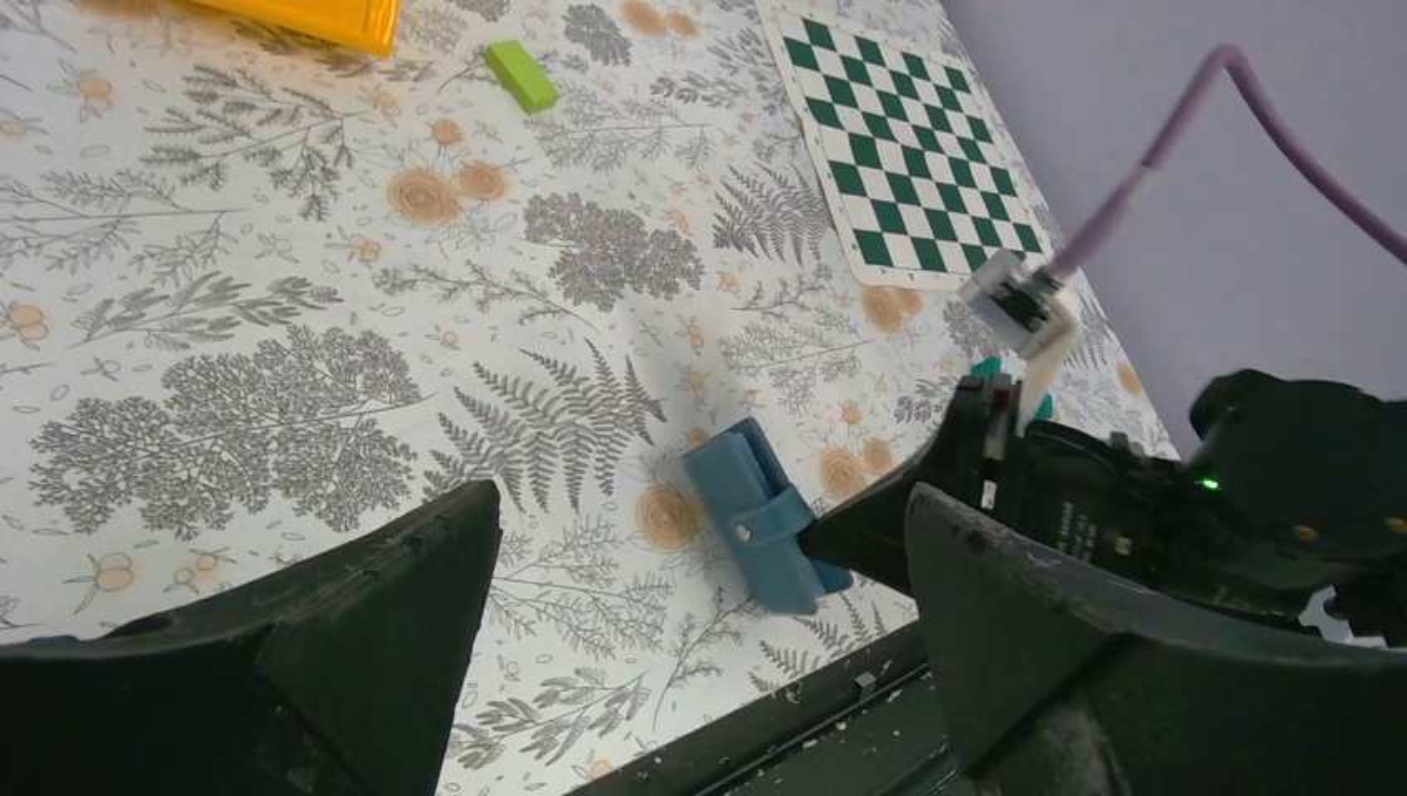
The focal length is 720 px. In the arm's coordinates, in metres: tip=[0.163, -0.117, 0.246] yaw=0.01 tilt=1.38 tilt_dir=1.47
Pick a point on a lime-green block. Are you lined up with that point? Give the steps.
Lime-green block: at (518, 75)
Going straight down, the gripper lands at: (448, 647)
Gap right in the picture ≈ -0.018 m, ignoring height (the point only appears right of the landing spot because of the viewpoint)
Gap up in the picture ≈ 0.368 m
Picture right, in the arm's axes = (cos(yaw), sin(yaw)) = (cos(0.01), sin(0.01)) = (1.000, 0.010)
Picture up, in the arm's axes = (-sin(yaw), cos(yaw)) = (-0.010, 1.000)
Move = gap right × picture right + gap up × picture up = -0.018 × (1.000, 0.010) + 0.368 × (-0.010, 1.000) = (-0.022, 0.368) m
Target = tip + move = (0.163, -0.117) + (-0.022, 0.368) = (0.141, 0.251) m
Distance to move = √((-0.022)² + 0.368²) = 0.369 m
Lined up (within 0.02 m)? 0.369 ≥ 0.02, so no
